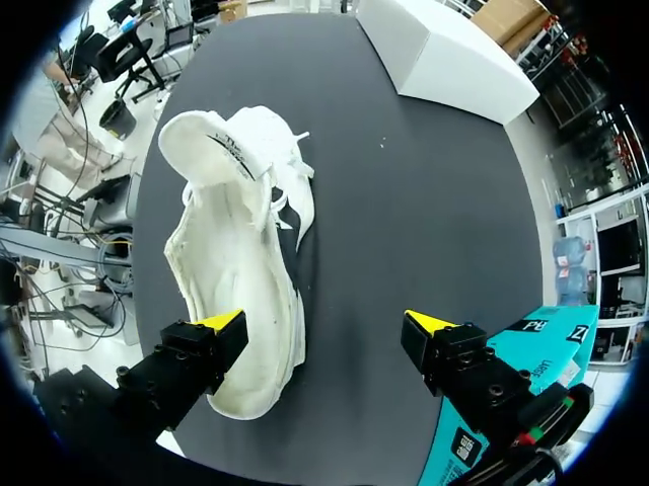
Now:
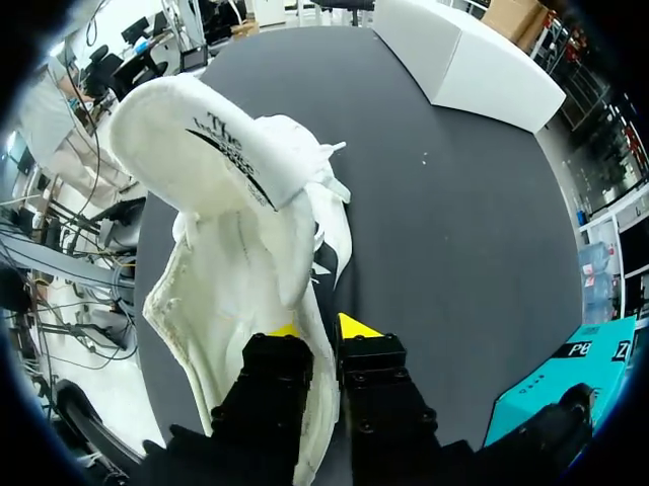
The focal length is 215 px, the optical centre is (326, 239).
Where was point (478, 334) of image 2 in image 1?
[427, 297]
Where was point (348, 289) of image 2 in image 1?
[310, 250]
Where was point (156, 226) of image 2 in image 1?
[149, 201]
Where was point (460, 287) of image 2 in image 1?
[410, 254]
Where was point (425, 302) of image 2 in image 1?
[376, 264]
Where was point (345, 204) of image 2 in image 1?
[310, 179]
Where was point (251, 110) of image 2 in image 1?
[236, 101]
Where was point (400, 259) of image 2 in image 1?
[354, 227]
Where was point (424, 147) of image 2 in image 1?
[387, 133]
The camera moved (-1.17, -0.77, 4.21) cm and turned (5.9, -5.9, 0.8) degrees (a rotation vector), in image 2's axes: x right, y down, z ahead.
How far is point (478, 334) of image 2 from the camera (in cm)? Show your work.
In image 1: (427, 297)
Lens distortion: too large to triangulate
Depth ≈ 16.0 cm
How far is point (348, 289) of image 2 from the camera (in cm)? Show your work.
In image 1: (310, 250)
Lens distortion: small
Without the rotation = (310, 250) rotated by (-5.9, 5.9, -0.8) degrees = (332, 272)
Shift in y = 272 − 289 = -17 px
Pixels from centre = 272 − 239 = 33 px
Depth = (focal length × move down − pixels from centre × move ahead) ÷ shift = (215 × (-0.77) − 33 × 4.21) ÷ (-17) = (-165.55 − 138.93) ÷ (-17) = -304.48 ÷ (-17) = 17.9 cm
